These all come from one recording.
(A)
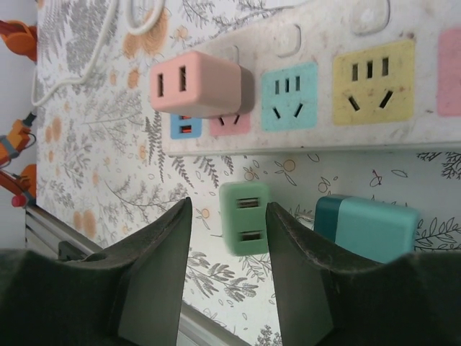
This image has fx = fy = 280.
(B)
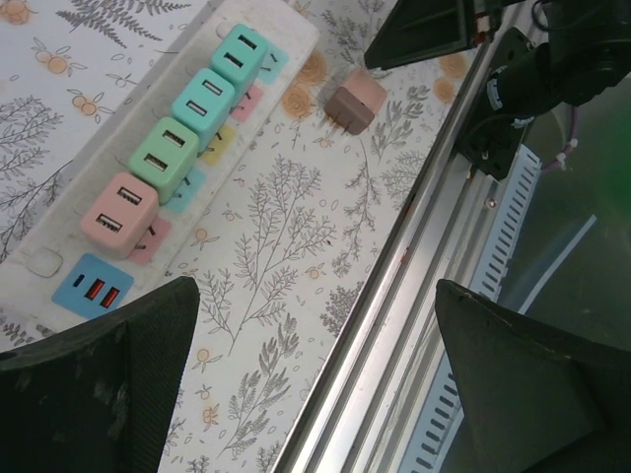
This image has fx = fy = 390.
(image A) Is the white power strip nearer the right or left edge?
right

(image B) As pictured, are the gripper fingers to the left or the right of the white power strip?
right

